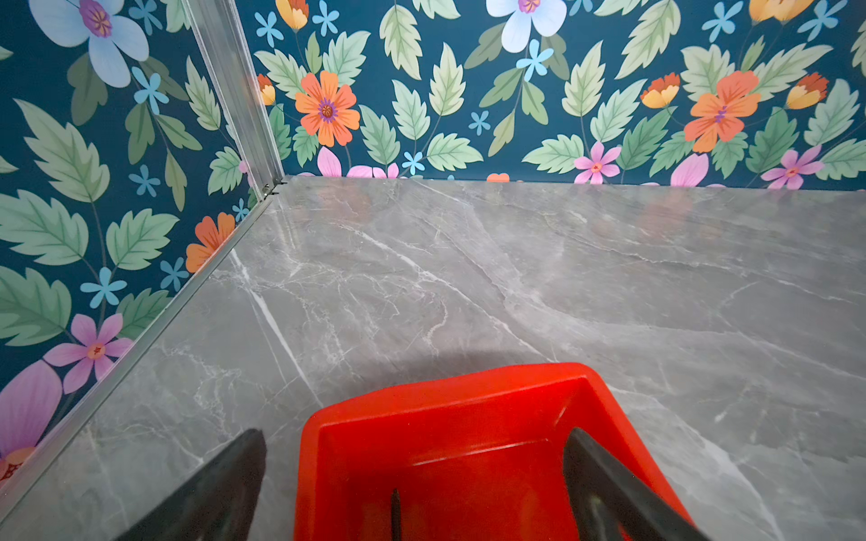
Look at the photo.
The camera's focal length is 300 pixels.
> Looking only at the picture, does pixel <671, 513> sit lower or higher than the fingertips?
In the picture, pixel <671, 513> appears lower than the fingertips.
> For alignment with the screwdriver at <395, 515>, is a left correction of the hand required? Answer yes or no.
yes
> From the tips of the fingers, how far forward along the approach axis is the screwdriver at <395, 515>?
Something like 2.1 cm.
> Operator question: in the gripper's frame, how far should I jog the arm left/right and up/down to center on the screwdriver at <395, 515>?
Move the gripper 1.2 cm to the left and 8.1 cm down.
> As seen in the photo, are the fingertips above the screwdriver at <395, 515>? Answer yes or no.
Yes.
